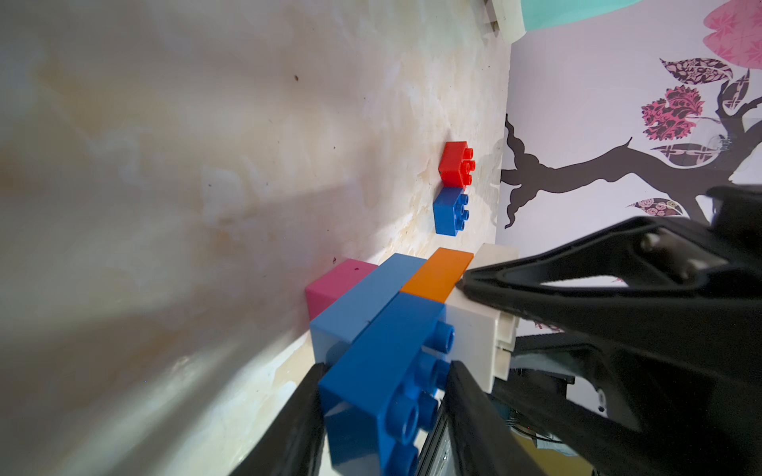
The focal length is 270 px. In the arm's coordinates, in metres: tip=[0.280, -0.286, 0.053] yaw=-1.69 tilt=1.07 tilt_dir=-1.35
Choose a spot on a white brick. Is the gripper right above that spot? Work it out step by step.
White brick: at (474, 329)
Spot straight below the gripper: (301, 344)
Offset right in the image ≈ 0.024 m
Offset up in the image ≈ 0.014 m
Image right, in the arm's axes = (cos(yaw), sin(yaw)) = (cos(-1.69), sin(-1.69)) = (-0.119, -0.993)
Image up, in the arm's axes = (-sin(yaw), cos(yaw)) = (0.993, -0.119)
Move = offset right × image right + offset up × image up = 0.024 × (-0.119, -0.993) + 0.014 × (0.993, -0.119) = (0.011, -0.025) m
New position = tip + move = (0.280, -0.286) + (0.011, -0.025) = (0.291, -0.311) m
Length of the move = √(0.011² + (-0.025)²) = 0.027 m
Lined up (within 0.02 m)? 0.027 ≥ 0.02, so no
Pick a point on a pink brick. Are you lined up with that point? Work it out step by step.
Pink brick: at (336, 280)
Spot straight below the gripper: (301, 344)
Offset right in the image ≈ 0.015 m
Offset up in the image ≈ 0.024 m
Image right, in the arm's axes = (cos(yaw), sin(yaw)) = (cos(-1.69), sin(-1.69)) = (-0.119, -0.993)
Image up, in the arm's axes = (-sin(yaw), cos(yaw)) = (0.993, -0.119)
Move = offset right × image right + offset up × image up = 0.015 × (-0.119, -0.993) + 0.024 × (0.993, -0.119) = (0.022, -0.018) m
New position = tip + move = (0.280, -0.286) + (0.022, -0.018) = (0.302, -0.304) m
Length of the move = √(0.022² + (-0.018)²) = 0.028 m
Lined up (within 0.02 m)? 0.028 ≥ 0.02, so no
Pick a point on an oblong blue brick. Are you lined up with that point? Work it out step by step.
Oblong blue brick: at (383, 350)
Spot straight below the gripper: (301, 344)
Offset right in the image ≈ -0.009 m (measured in the arm's xy plane; from this camera angle, the point appears right of the landing spot)
Offset up in the image ≈ 0.017 m (measured in the arm's xy plane; from this camera angle, the point appears below the landing spot)
Image right, in the arm's axes = (cos(yaw), sin(yaw)) = (cos(-1.69), sin(-1.69)) = (-0.119, -0.993)
Image up, in the arm's axes = (-sin(yaw), cos(yaw)) = (0.993, -0.119)
Move = offset right × image right + offset up × image up = -0.009 × (-0.119, -0.993) + 0.017 × (0.993, -0.119) = (0.018, 0.007) m
New position = tip + move = (0.280, -0.286) + (0.018, 0.007) = (0.298, -0.279) m
Length of the move = √(0.018² + 0.007²) = 0.019 m
Lined up (within 0.02 m)? 0.019 < 0.02, so yes
